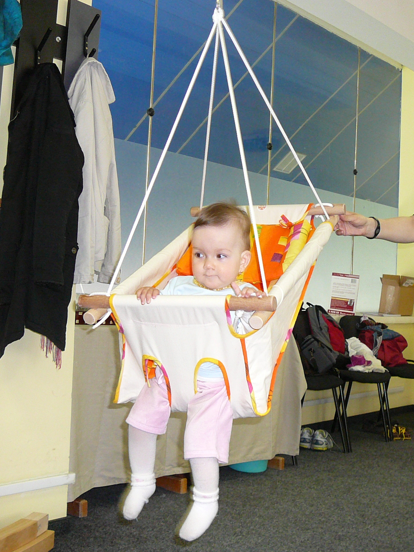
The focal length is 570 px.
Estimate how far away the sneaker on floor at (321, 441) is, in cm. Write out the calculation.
Endpoints: (311, 442), (334, 442)
True span ≈ 15.3 cm
Apparent span = 334 - 311 = 23 px
Distance from the camera = focal length * true span / apparent span = 570 * 15.3 / 23 = 379.2 cm
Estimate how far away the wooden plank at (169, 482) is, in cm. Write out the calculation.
Endpoints: (155, 483), (187, 483)
True span ≈ 15.4 cm
Apparent span = 187 - 155 = 32 px
Distance from the camera = focal length * true span / apparent span = 570 * 15.4 / 32 = 274.3 cm
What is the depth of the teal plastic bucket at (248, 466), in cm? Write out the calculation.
Endpoints: (229, 467), (268, 462)
True span ≈ 21.4 cm
Apparent span = sqrt((268 - 229)^2 + (467 - 462)^2) = 39 px
Distance from the camera = focal length * true span / apparent span = 570 * 21.4 / 39 = 312.8 cm
